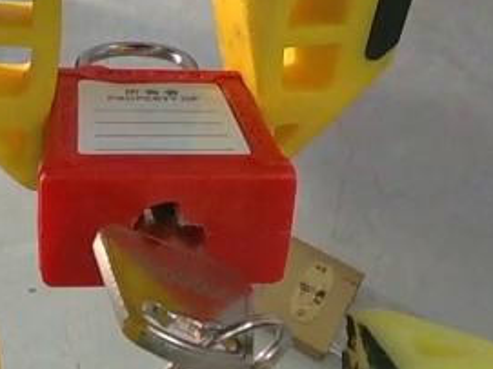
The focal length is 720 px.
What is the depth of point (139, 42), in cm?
46.8
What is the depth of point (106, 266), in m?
0.10
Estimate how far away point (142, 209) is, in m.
0.11
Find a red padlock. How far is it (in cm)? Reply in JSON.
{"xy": [140, 140], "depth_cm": 11.4}
